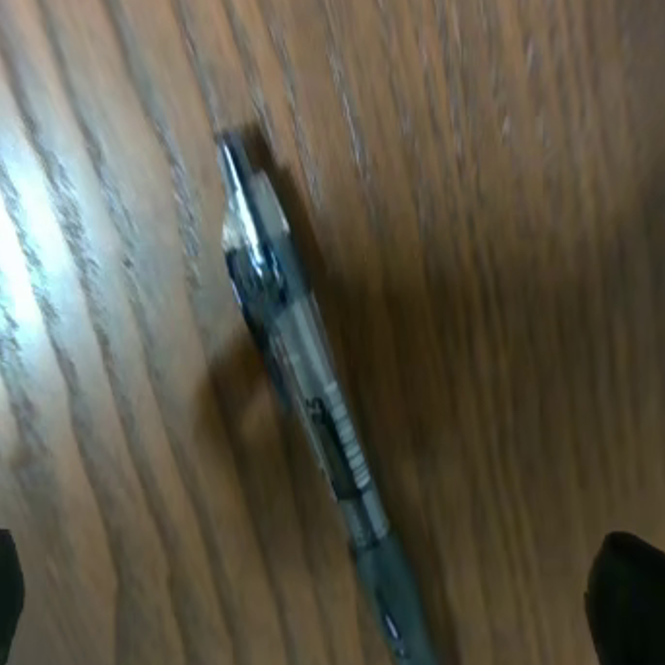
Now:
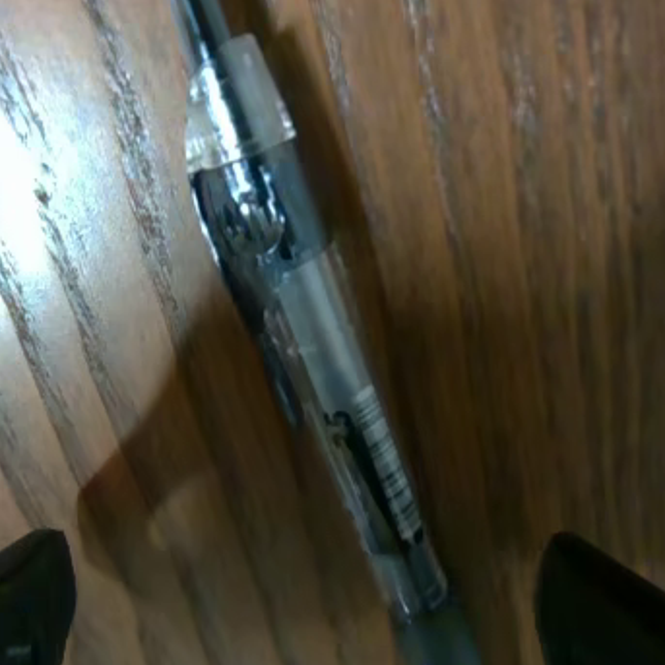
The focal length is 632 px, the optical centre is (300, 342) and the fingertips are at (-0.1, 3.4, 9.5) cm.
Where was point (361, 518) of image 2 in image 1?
[329, 475]
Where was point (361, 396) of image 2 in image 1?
[329, 388]
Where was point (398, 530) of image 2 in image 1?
[355, 481]
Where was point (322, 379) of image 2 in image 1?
[304, 376]
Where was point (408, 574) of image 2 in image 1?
[361, 513]
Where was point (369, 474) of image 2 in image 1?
[335, 440]
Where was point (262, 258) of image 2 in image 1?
[268, 302]
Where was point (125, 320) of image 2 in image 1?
[174, 344]
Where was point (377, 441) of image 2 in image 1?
[340, 417]
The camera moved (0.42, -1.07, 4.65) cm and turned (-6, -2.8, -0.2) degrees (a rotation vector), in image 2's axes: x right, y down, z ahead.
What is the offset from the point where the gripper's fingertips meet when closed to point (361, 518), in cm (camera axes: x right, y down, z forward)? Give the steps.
Match in image 1: (329, 475)
Lens distortion: small
Corrected for the turn = (329, 475) rotated by (6, 2.8, 0.2) degrees = (359, 408)
Parallax in y = 408 - 518 = -110 px
Pixels from centre = 408 - 342 = 66 px
Depth = (focal length × move down - pixels from centre × move ahead) / parallax = (632 × (-1.07) - 66 × 4.65) / (-110) = (-676.24 - 306.9) / (-110) = -983.14 / (-110) = 8.9 cm
Right of the camera = (x - centre x) × depth / focal length = (361 - 300) × 8.9 / 632 = 0.9 cm
Down from the camera = (y - centre y) × depth / focal length = (518 - 342) × 8.9 / 632 = 2.5 cm
From the fingertips = (right, down, depth) - fingertips = (0.9, 2.5, 8.9) - (-0.1, 3.4, 9.5) = (1.0, -0.9, -0.6) cm
Between the fingers? maybe
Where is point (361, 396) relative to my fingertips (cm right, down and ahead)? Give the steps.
Match in image 1: (329, 388)
Lens distortion: small
Corrected for the turn = (329, 388) rotated by (6, 2.8, 0.2) degrees = (360, 322)
Parallax in y = 322 - 396 = -74 px
Pixels from centre = 322 - 342 = -20 px
Depth = (focal length × move down - pixels from centre × move ahead) / parallax = (632 × (-1.07) - (-20) × 4.65) / (-74) = (-676.24 - (-93)) / (-74) = -583.24 / (-74) = 7.9 cm
Right of the camera = (x - centre x) × depth / focal length = (361 - 300) × 7.9 / 632 = 0.8 cm
Down from the camera = (y - centre y) × depth / focal length = (396 - 342) × 7.9 / 632 = 0.7 cm
From the fingertips = (right, down, depth) - fingertips = (0.8, 0.7, 7.9) - (-0.1, 3.4, 9.5) = (0.9, -2.7, -1.6) cm
Between the fingers? no
